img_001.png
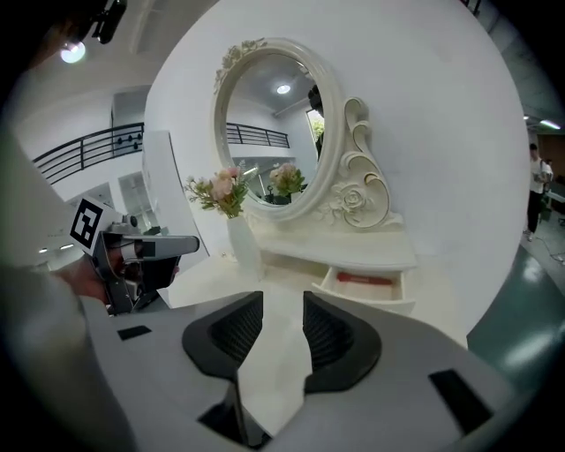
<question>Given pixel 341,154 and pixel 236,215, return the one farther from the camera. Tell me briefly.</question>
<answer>Pixel 236,215.</answer>
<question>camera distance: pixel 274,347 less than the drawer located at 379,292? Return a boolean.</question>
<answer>true</answer>
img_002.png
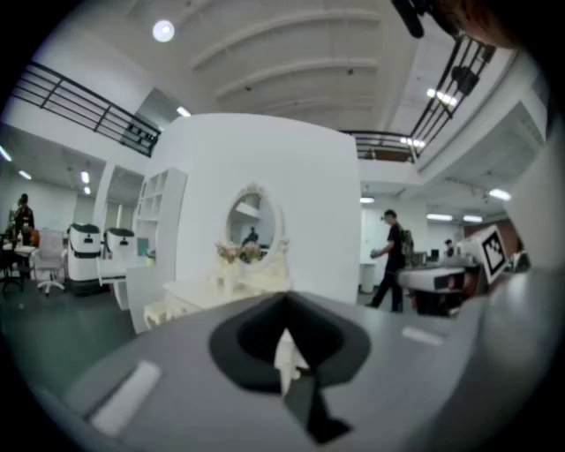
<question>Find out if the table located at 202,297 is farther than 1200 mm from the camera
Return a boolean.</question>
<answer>false</answer>
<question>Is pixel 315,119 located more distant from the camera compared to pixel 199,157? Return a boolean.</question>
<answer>true</answer>
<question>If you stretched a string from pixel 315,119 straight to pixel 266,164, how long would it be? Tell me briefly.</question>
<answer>Estimated: 4122 mm.</answer>
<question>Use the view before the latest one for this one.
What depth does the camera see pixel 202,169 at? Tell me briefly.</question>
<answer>The depth is 717 mm.</answer>
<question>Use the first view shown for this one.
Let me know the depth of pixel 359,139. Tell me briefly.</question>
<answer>About 240 mm from the camera.</answer>
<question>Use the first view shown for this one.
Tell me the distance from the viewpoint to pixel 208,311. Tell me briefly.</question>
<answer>62 mm.</answer>
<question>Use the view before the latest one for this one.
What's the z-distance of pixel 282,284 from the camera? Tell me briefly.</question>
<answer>Somewhere near 360 mm.</answer>
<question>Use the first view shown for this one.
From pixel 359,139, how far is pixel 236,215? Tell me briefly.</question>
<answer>I'd say 356 mm.</answer>
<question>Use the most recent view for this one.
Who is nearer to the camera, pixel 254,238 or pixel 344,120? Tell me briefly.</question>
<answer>It's pixel 254,238.</answer>
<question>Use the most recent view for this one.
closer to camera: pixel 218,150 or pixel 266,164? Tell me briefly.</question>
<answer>Pretty sure it's pixel 266,164.</answer>
